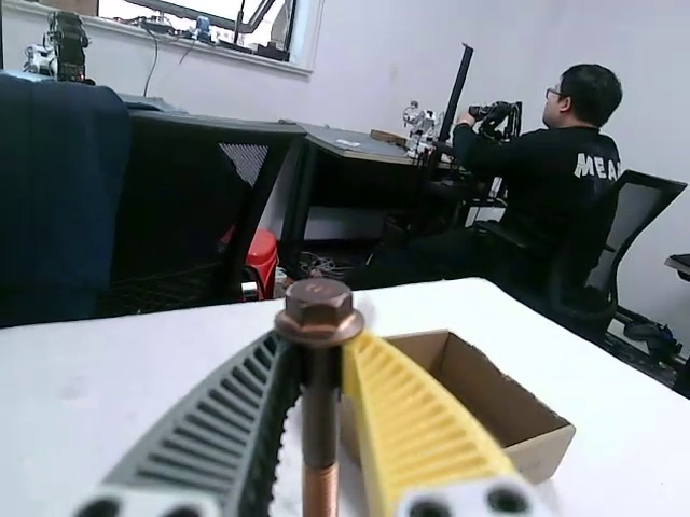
What's the camera's distance to the copper-coloured hex-head bolt seen at (320, 420)?
0.123 metres.
What's the camera's distance to point (284, 32)?
2.280 metres.
What's the camera's distance to point (113, 40)?
1.954 metres.
What's the camera's distance to point (406, 420)?
0.094 metres.
What's the camera's distance to point (185, 80)?
2.132 metres.
